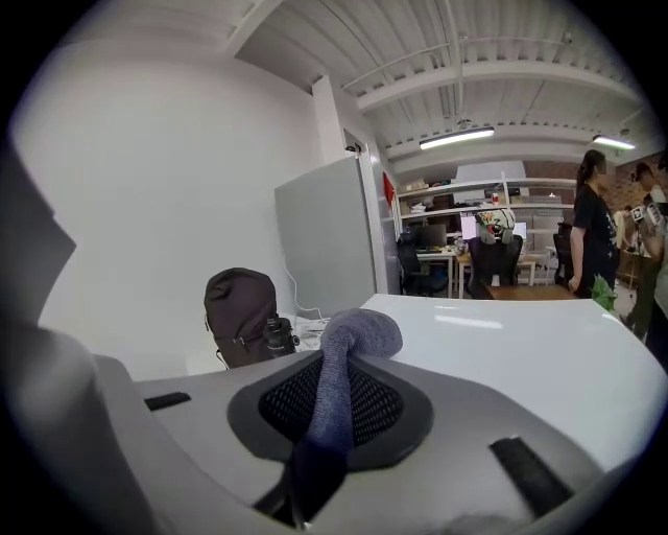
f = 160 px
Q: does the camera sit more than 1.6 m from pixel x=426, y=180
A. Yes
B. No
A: A. Yes
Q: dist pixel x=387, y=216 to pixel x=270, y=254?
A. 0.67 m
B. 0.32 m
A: A. 0.67 m
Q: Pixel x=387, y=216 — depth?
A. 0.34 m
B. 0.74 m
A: B. 0.74 m
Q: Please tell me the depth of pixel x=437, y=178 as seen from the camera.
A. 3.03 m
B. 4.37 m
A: A. 3.03 m
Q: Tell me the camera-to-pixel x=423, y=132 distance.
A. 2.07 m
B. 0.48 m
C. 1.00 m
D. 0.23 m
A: A. 2.07 m
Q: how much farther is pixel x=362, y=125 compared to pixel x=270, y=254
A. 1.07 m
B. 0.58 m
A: B. 0.58 m
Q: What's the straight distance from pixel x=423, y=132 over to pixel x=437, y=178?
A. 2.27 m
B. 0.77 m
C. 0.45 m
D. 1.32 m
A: D. 1.32 m
